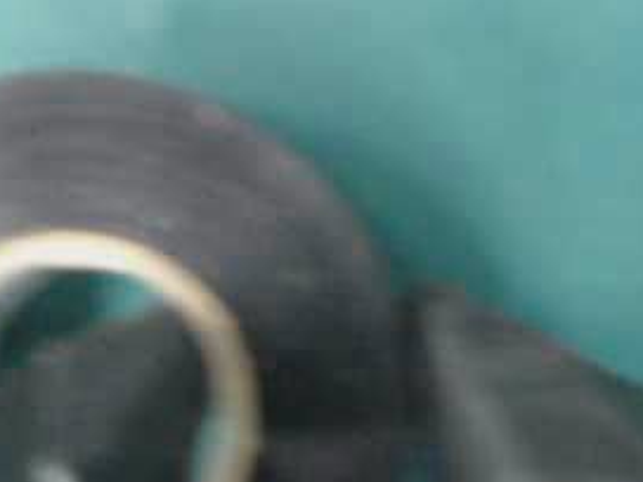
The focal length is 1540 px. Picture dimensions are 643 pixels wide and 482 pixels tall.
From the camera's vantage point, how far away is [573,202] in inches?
6.55

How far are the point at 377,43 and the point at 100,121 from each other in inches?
1.56

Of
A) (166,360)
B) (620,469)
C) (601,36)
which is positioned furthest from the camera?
(601,36)

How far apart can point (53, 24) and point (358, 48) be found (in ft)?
0.112

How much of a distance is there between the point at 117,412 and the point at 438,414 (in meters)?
0.033

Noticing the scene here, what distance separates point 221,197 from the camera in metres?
0.140

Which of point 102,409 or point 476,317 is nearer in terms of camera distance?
point 102,409

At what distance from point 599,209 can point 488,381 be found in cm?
5.3

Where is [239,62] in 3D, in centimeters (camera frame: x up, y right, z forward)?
(2.0, -0.9, 17.0)

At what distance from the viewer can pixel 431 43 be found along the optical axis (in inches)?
6.59

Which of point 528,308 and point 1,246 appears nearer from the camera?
point 1,246

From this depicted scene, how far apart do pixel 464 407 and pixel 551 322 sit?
2.03 inches

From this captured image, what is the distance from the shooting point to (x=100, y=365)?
122mm

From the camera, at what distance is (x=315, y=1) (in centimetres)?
16.9

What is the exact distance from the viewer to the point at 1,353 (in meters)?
0.162

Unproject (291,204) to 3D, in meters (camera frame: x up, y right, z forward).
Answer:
(0.003, -0.003, 0.140)

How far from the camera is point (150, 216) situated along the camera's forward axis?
140 mm

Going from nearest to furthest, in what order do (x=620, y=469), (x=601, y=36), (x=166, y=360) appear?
(x=620, y=469)
(x=166, y=360)
(x=601, y=36)

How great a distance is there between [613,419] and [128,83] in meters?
0.057

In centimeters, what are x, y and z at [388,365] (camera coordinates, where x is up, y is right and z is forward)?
(-1.1, 0.6, 14.2)

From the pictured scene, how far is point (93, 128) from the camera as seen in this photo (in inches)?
5.52

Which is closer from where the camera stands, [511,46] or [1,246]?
[1,246]

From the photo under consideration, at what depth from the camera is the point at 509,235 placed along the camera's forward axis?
16.7cm
